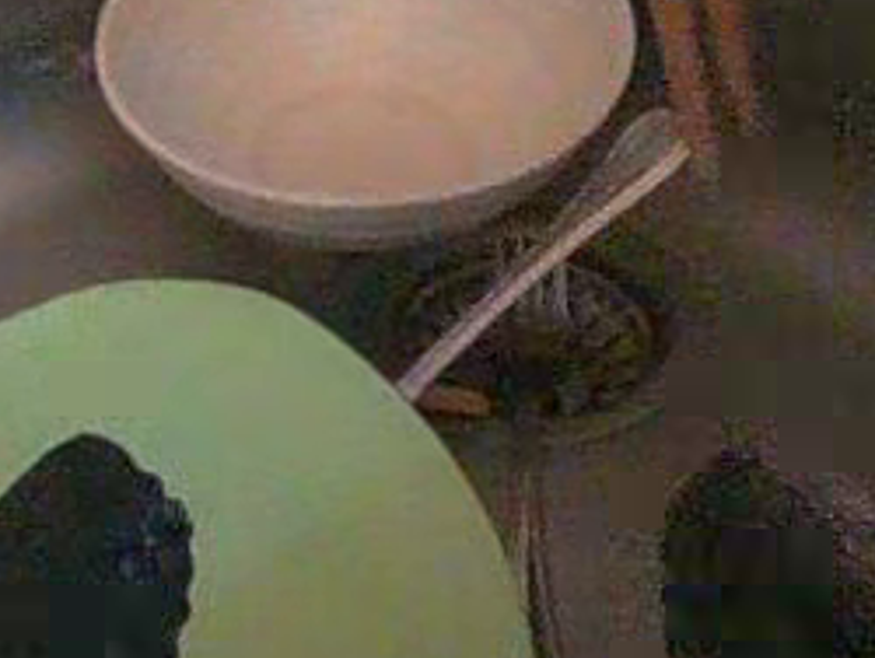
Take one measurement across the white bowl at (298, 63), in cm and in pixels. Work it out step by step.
Physical size ≈ 15.5 cm
Edges: (99, 63), (631, 63)
Apparent size = 631 − 99 = 532 px
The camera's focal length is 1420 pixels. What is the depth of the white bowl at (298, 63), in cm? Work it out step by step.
Depth = focal length × physical size / apparent size = 1420 × 15.5 / 532 = 41.4 cm
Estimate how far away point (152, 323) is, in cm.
40.6
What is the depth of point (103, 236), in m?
0.44
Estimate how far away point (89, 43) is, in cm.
47.1
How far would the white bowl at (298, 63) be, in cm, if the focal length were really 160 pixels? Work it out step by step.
Depth = focal length × physical size / apparent size = 160 × 15.5 / 532 = 4.7 cm
